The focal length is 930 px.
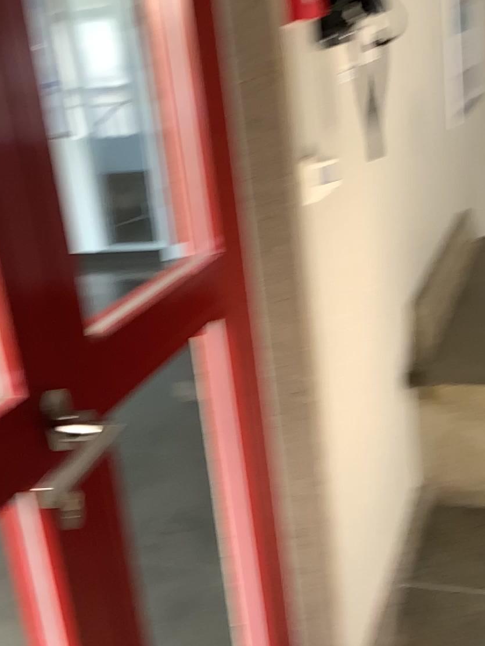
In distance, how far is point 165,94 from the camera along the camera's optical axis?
1.35 metres

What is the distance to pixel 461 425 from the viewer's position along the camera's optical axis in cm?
266

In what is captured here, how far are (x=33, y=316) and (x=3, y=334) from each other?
66mm

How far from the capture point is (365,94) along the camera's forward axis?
2320mm

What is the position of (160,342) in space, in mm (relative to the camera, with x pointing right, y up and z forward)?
(-112, -27, 1272)

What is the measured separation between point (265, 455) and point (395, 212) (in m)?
1.18

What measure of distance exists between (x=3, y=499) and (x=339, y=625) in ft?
3.65

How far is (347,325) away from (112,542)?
1.12 metres

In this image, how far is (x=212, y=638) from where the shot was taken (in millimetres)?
2271

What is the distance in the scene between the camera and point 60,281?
1.02m

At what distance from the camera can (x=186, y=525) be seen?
9.21 ft

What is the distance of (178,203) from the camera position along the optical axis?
1.39 meters

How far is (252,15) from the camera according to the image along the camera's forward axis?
1.45m

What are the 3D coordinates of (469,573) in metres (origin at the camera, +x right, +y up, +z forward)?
(0.60, -0.66, 2.43)

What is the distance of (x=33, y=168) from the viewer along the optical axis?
0.95 meters

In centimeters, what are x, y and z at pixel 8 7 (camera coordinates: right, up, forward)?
(-22, 29, 88)

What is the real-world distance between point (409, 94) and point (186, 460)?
144cm
